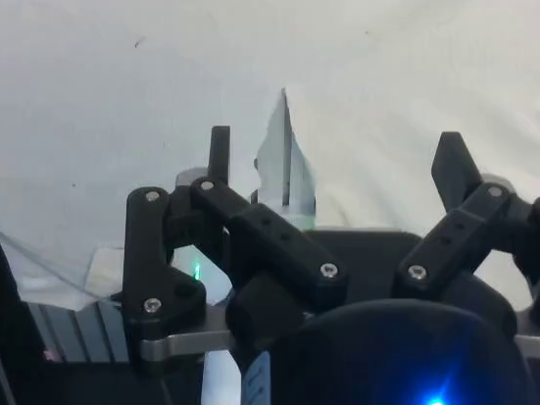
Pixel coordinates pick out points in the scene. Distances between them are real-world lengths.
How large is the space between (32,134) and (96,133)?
0.238 ft

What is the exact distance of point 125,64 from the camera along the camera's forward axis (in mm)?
620

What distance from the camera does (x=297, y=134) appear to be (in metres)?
0.671

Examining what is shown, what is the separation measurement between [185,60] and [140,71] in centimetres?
5.0

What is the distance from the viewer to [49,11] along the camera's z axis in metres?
0.583

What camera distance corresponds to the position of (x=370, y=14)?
0.586 meters

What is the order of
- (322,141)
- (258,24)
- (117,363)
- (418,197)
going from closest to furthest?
(258,24)
(322,141)
(418,197)
(117,363)

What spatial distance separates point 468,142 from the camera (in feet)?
2.262

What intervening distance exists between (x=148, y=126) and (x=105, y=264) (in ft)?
0.789

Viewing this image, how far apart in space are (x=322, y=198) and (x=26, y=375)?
24.83 inches

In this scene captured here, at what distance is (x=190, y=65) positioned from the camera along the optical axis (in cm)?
62.1

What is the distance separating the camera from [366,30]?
59.8 centimetres

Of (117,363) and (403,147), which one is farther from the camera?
(117,363)

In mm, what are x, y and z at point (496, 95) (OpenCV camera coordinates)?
(241, -113, 648)

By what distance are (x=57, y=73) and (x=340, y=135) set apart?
1.026 feet

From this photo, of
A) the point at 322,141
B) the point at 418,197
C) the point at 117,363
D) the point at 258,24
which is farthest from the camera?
the point at 117,363

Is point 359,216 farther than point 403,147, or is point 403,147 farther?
point 359,216

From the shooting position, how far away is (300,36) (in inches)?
23.66

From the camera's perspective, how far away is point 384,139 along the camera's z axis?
68.6 cm

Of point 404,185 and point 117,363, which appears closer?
point 404,185

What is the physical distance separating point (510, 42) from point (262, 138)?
0.272 m

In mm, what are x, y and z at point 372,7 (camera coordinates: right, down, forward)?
(98, -186, 581)

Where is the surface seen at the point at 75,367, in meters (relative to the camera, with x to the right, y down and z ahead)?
(-0.334, 0.283, 1.017)
